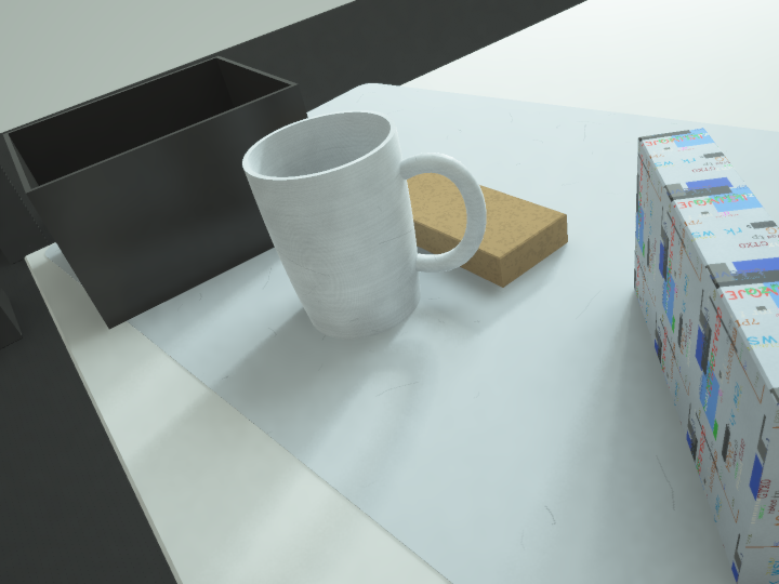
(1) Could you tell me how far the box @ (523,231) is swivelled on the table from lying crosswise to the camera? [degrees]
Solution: 52°
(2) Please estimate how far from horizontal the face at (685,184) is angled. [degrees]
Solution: 0°
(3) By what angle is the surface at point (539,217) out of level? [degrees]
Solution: 0°
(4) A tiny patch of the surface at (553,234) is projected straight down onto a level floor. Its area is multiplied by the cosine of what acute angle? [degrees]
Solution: 90°
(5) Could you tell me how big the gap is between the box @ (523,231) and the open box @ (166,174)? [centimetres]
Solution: 3 cm
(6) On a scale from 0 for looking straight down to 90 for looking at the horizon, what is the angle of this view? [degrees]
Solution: 55°
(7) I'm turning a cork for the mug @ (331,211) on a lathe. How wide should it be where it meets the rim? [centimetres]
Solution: 7 cm
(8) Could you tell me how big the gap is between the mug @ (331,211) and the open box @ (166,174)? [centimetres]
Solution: 7 cm
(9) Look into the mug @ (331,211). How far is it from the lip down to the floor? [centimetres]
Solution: 10 cm
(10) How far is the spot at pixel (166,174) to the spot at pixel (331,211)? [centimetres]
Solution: 15 cm
